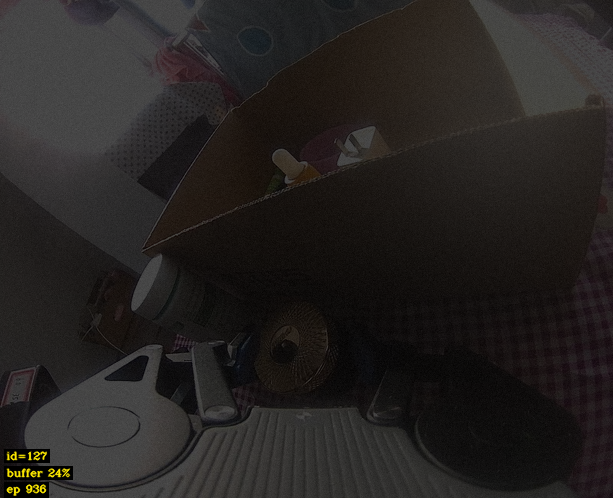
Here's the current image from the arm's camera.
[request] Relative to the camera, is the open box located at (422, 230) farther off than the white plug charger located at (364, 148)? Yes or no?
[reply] no
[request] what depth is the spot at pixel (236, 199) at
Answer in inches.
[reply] 11.8 inches
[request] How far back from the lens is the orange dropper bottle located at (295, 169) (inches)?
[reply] 6.3 inches
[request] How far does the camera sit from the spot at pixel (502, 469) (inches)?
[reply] 1.3 inches
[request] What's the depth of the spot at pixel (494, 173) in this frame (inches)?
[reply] 2.6 inches
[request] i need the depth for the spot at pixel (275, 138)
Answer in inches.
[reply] 12.9 inches
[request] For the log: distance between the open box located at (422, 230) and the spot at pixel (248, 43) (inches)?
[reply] 64.3 inches
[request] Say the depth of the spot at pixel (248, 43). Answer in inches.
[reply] 47.1 inches
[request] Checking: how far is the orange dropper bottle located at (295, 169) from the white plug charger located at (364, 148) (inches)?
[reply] 2.5 inches
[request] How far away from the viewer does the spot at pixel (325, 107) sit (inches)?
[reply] 10.6 inches
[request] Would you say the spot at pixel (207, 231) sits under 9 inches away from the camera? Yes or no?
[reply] yes
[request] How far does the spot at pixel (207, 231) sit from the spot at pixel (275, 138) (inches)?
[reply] 8.9 inches
